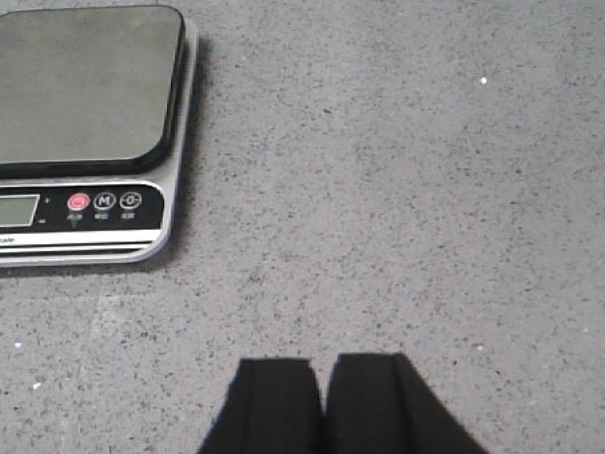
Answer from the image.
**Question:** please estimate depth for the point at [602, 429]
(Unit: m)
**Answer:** 0.301 metres

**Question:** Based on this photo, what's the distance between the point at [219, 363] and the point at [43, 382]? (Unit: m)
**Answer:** 0.088 metres

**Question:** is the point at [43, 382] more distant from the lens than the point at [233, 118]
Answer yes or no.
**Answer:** No

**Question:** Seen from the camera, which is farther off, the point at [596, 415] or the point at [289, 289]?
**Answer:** The point at [289, 289]

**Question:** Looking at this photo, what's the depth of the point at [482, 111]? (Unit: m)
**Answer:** 0.425 metres

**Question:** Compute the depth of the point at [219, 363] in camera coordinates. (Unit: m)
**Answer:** 0.331 metres

